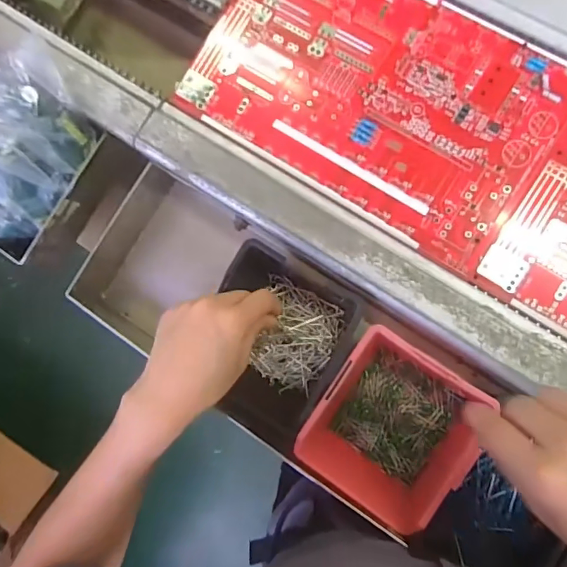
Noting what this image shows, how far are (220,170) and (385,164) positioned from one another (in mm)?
144

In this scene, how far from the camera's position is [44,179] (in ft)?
1.503

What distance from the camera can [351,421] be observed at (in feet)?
1.412

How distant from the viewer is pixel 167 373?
1.131 ft

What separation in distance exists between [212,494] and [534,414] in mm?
1062

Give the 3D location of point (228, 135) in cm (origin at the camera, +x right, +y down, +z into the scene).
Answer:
(-4.7, -13.3, 44.4)

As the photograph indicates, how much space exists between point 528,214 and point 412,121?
12.5 cm

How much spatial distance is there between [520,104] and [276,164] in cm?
21.2

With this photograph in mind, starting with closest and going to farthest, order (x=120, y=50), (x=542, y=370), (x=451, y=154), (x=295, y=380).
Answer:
(x=542, y=370) → (x=451, y=154) → (x=295, y=380) → (x=120, y=50)

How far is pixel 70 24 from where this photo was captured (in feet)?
1.977

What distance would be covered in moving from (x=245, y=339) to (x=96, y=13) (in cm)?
48.4

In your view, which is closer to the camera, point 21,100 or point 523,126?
point 523,126

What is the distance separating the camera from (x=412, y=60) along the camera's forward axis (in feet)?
1.348

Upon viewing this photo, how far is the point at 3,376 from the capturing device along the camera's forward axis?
54.54 inches

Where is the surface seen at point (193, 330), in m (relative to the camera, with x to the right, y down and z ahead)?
(-0.061, 0.034, 0.349)

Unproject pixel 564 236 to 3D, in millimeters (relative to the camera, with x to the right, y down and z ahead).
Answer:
(227, -38, 366)

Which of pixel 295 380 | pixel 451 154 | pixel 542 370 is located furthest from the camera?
pixel 295 380

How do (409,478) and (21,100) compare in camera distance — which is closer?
(409,478)

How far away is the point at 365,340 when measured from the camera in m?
0.382

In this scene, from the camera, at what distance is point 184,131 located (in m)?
0.448

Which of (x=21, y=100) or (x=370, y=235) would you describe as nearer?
(x=370, y=235)

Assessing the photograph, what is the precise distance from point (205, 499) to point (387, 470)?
2.906 ft

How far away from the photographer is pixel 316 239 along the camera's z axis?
404mm
